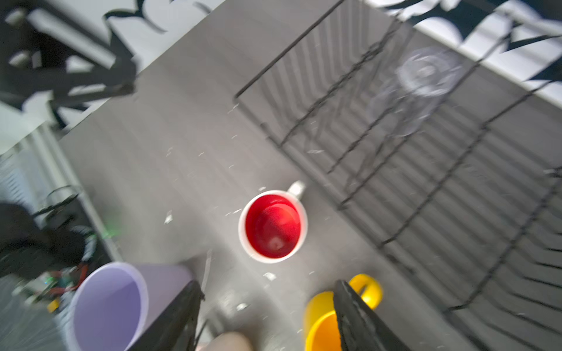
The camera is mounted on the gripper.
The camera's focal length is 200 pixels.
In the gripper's camera frame, the direction toward the lilac tumbler at <126, 294> is down.
In camera coordinates, the yellow mug at <320, 321> has a depth of 204 mm.
Ignoring sideways offset, the lilac tumbler at <126, 294> is ahead of the fingertips along the approach axis by 108 mm.
The distance from the camera to the dish rack at <447, 194> is 308 mm.
The sideways correction needed to align the end effector with the lilac tumbler at <126, 294> is 187 mm to the left.
I need to move sideways to line up with the yellow mug at <320, 321>, and the move is 57 mm to the right.
Measured in the wrist cam image, the yellow mug at <320, 321>'s vertical distance from the end effector's aim line is 130 mm down.
With the gripper as reference, the dish rack at <447, 194> sits to the right.
